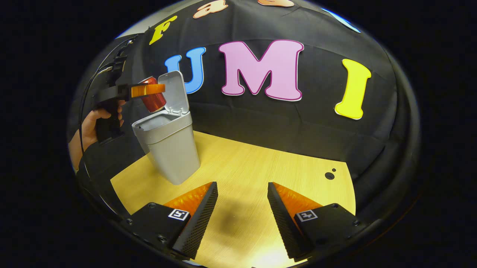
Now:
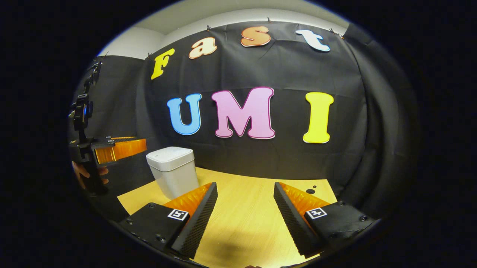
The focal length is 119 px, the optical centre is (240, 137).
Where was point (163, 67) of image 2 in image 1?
[163, 32]
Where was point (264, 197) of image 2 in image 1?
[277, 176]
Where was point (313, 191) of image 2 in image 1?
[333, 175]
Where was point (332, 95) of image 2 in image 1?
[369, 69]
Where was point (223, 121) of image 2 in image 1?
[232, 76]
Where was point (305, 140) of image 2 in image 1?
[336, 110]
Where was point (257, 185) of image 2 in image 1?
[269, 160]
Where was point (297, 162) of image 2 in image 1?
[320, 137]
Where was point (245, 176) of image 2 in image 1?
[256, 146]
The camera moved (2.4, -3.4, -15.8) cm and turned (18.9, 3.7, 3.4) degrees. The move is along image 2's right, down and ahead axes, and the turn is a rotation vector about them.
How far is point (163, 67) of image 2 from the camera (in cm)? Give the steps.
In image 1: (163, 32)
Lens distortion: too large to triangulate
Depth ≈ 73.6 cm
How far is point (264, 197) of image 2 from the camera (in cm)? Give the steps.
In image 1: (277, 176)
Lens distortion: too large to triangulate
Depth ≈ 55.9 cm
